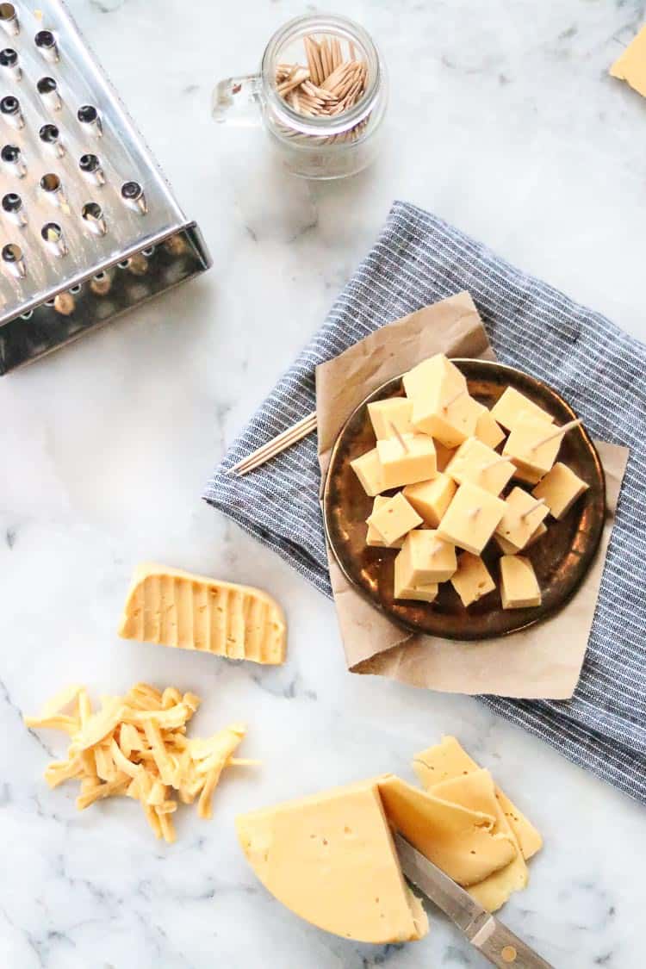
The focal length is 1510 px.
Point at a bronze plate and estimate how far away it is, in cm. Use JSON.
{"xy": [545, 553], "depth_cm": 77.5}
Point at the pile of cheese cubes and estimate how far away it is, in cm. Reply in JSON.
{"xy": [462, 486], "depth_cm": 74.1}
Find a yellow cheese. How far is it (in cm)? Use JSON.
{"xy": [335, 865], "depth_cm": 77.8}
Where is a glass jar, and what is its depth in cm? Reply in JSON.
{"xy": [296, 127], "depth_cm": 77.3}
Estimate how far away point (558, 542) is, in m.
0.775
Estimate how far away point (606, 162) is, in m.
0.823
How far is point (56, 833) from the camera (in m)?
0.823
